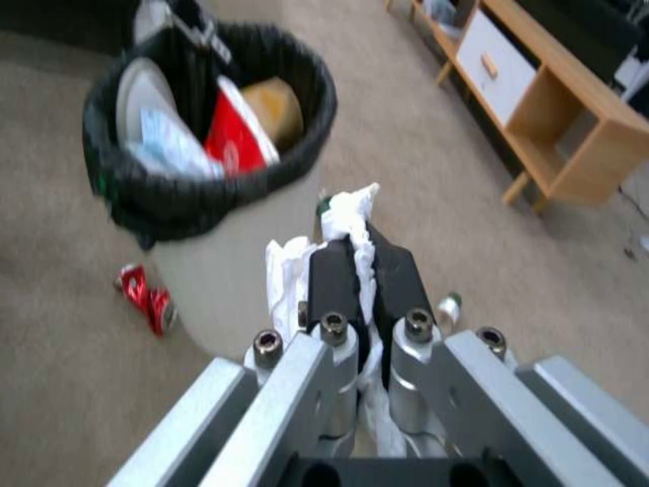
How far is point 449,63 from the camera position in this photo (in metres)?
1.729

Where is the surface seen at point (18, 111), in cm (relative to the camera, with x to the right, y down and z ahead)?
(-73.8, -24.1, 79.1)

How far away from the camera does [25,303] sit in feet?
1.915

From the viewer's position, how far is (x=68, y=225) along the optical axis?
682 millimetres

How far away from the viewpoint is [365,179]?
3.643 feet

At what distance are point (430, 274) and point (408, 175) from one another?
0.354 metres

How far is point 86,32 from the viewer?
975mm

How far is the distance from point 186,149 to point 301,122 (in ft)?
0.510

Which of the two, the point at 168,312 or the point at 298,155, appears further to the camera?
the point at 168,312

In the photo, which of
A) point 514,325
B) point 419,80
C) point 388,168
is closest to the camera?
point 514,325

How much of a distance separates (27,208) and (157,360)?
381mm

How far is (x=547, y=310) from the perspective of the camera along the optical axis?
3.508 feet

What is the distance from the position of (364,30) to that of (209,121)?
1.647 meters

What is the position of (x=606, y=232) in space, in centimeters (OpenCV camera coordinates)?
(132.0, -4.5, 153.7)

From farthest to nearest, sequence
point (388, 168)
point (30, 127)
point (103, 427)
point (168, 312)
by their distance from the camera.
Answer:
point (388, 168)
point (30, 127)
point (168, 312)
point (103, 427)

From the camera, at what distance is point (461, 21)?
1860 millimetres

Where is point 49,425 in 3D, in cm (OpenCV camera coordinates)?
(-42.4, 20.9, 50.4)

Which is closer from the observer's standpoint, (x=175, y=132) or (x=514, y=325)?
(x=175, y=132)

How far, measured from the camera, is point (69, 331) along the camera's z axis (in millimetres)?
583

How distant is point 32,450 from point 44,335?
148 mm

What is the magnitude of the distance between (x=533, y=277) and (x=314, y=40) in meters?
1.204

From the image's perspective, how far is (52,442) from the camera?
0.496 m

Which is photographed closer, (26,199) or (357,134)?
(26,199)
